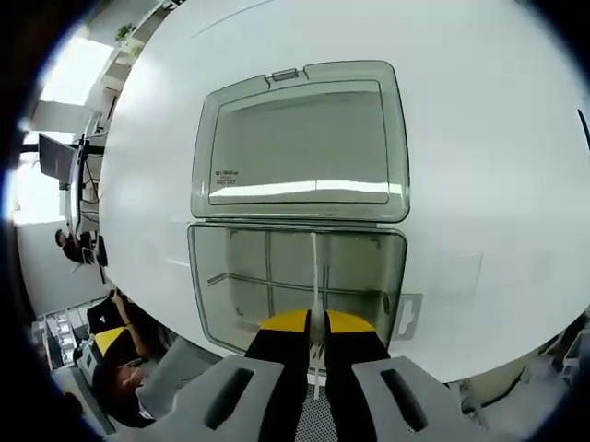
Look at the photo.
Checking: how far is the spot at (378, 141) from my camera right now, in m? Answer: It's 0.117 meters away.
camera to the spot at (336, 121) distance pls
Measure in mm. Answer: The camera is 129 millimeters from the spot at (336, 121).
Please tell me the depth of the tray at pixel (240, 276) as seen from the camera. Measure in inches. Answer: Somewhere near 7.2 inches.
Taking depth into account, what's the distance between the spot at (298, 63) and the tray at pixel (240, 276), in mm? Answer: Just about 231 millimeters.
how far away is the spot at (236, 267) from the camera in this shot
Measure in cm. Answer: Its depth is about 18.3 centimeters.
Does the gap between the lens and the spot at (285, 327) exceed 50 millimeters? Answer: yes
